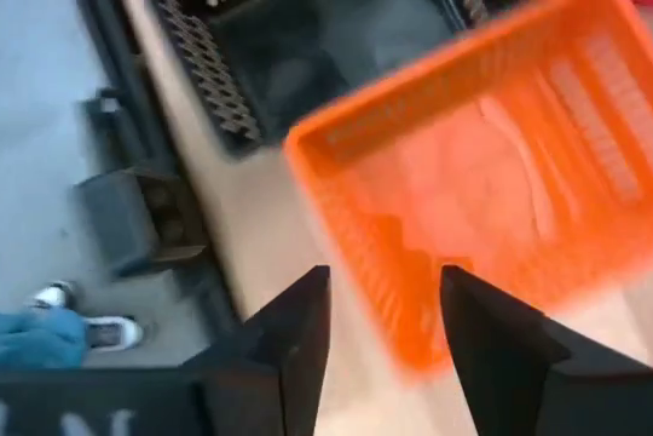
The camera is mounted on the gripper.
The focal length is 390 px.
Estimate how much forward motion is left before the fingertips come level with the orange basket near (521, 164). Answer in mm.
It's 112 millimeters.
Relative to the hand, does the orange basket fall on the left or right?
That's right.
